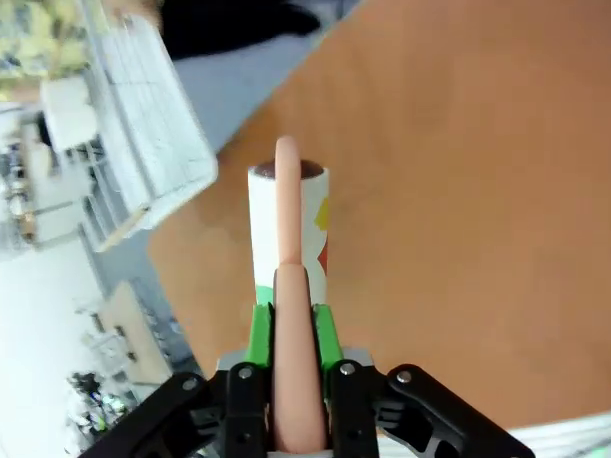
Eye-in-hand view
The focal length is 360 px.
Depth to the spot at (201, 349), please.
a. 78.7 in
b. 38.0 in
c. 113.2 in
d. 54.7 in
b
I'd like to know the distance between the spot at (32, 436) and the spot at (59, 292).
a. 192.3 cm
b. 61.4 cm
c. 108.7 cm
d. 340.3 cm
a
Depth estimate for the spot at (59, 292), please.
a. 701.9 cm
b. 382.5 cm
b
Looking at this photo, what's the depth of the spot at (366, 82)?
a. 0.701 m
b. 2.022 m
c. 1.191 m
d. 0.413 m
d
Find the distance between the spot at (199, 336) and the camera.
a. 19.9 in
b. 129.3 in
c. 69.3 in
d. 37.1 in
d
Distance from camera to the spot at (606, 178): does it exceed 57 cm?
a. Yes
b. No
b
